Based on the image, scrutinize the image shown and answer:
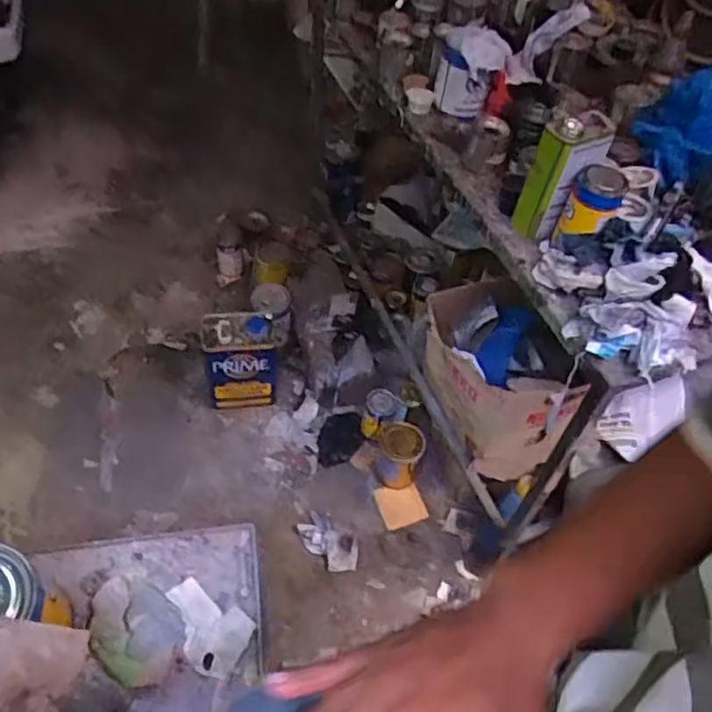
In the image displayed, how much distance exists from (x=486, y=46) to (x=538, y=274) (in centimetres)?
47.3

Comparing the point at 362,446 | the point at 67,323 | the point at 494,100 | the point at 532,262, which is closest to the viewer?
the point at 532,262

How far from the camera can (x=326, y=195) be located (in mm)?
2004

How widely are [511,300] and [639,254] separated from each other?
0.366 meters

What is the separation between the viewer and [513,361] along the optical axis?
1.243m

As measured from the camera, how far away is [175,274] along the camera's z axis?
2117 mm

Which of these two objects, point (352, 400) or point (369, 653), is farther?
point (352, 400)

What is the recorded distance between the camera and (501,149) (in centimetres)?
113.9

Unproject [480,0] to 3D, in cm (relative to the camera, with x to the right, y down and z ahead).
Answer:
(28.3, -80.5, 147.8)

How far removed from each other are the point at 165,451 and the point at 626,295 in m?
1.121

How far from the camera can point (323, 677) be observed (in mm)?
370

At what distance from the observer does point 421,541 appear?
147.1 centimetres

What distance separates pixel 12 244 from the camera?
6.918ft

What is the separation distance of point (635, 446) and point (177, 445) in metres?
1.034

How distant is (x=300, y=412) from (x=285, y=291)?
1.102ft

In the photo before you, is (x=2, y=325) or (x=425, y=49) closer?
(x=425, y=49)

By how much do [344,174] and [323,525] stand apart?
3.821 ft

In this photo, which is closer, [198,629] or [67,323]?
[198,629]

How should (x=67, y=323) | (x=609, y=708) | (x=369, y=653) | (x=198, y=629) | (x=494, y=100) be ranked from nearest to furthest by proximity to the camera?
(x=609, y=708) → (x=369, y=653) → (x=198, y=629) → (x=494, y=100) → (x=67, y=323)

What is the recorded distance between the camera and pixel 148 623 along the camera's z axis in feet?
2.107

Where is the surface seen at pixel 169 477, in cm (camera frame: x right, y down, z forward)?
(-44.0, 28.7, 154.0)

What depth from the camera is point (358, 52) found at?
1.417m

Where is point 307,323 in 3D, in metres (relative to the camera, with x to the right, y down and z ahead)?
(-0.129, -0.085, 1.725)
